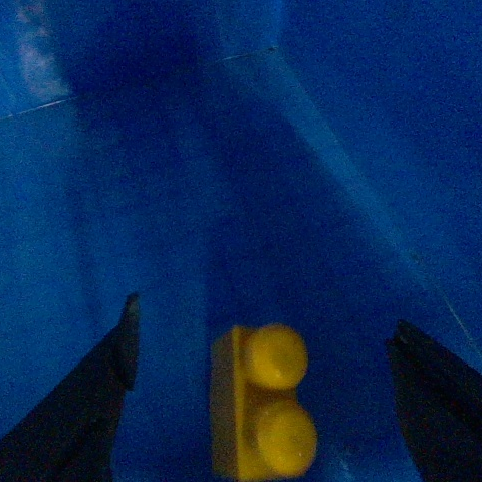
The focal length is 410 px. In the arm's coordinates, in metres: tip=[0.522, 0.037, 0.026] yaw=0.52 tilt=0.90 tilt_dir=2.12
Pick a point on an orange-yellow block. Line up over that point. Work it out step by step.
Orange-yellow block: pixel (265, 436)
Where the gripper would land: (252, 365)
Error right in the image ≈ 0.003 m
Error up in the image ≈ -0.025 m
Image right, in the arm's axes = (cos(yaw), sin(yaw)) = (cos(0.52), sin(0.52)) = (0.868, 0.497)
Image up, in the arm's axes = (-sin(yaw), cos(yaw)) = (-0.497, 0.868)
Move = error right × image right + error up × image up = 0.003 × (0.868, 0.497) + (-0.025) × (-0.497, 0.868) = (0.015, -0.020) m
New position = tip + move = (0.522, 0.037) + (0.015, -0.020) = (0.537, 0.017) m
Length of the move = √(0.015² + (-0.020)²) = 0.025 m
Lined up already (within 0.02 m)? 0.025 ≥ 0.02, so no
